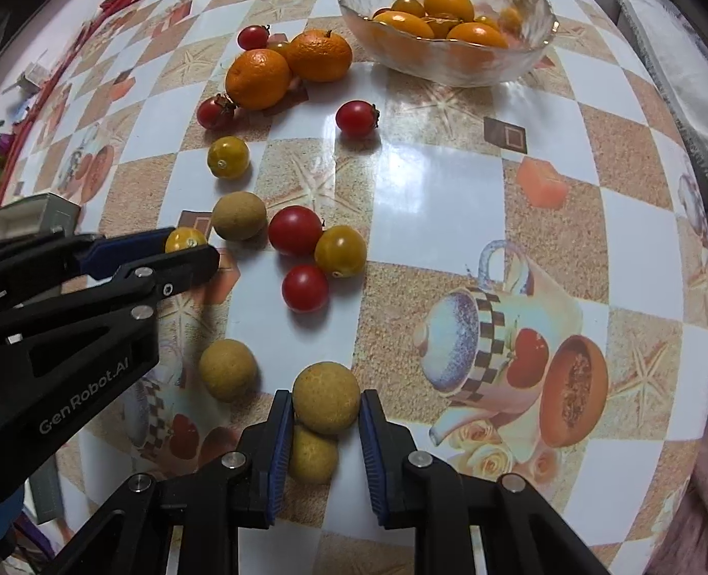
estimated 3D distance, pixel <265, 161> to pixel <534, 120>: 6.1 in
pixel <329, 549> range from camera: 4.7 in
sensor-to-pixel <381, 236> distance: 5.6 in
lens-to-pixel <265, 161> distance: 6.2 in
